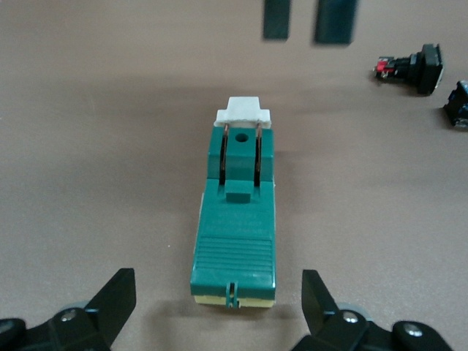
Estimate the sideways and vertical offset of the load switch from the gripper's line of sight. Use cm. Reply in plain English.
To face the load switch head-on, the hand should translate 1 centimeter to the right and 4 centimeters up.
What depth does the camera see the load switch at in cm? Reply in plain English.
The load switch is at a depth of 16 centimeters.
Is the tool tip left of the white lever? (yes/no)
yes
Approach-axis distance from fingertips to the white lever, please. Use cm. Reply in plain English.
The white lever lies ahead of the gripper tips, along the gripper axis, by 4 centimeters.
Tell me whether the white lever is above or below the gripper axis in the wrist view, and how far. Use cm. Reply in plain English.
The gripper's vertical error to the white lever, expressed in its own frame, is 10 centimeters up.
